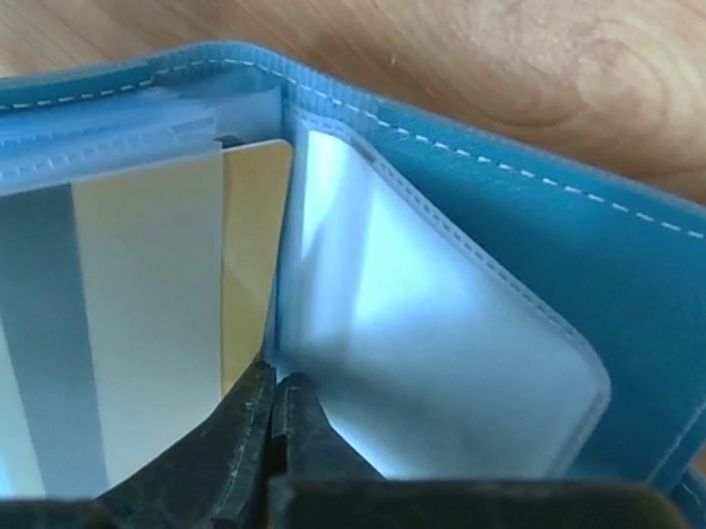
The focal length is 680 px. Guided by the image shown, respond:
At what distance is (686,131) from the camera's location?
96 mm

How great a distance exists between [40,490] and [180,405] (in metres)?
0.030

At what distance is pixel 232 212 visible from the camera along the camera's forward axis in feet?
0.369

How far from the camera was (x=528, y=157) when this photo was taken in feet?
0.316

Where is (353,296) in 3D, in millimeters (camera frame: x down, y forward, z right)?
(6, 118, 0)

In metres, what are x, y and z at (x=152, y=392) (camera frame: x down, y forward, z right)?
(0.024, 0.123, -0.038)

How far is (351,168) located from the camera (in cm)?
10.9

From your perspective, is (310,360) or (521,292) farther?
(310,360)

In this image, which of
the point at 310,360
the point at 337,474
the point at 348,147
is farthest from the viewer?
the point at 310,360

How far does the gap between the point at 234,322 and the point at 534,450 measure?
5.8 centimetres

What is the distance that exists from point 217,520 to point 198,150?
58 millimetres

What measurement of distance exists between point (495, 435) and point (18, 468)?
0.082 m

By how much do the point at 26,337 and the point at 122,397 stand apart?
2.4cm

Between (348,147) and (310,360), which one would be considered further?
(310,360)

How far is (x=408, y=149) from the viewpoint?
105mm

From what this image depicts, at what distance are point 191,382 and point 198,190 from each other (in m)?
0.041

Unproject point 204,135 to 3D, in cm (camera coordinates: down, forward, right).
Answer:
(-2.0, 10.4, -2.3)

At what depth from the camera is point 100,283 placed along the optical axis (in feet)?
0.343

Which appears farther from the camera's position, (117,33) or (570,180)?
(117,33)

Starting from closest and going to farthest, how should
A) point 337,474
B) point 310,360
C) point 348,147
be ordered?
point 337,474 → point 348,147 → point 310,360

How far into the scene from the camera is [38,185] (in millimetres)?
90

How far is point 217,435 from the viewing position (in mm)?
98

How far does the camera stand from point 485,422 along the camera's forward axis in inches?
4.22
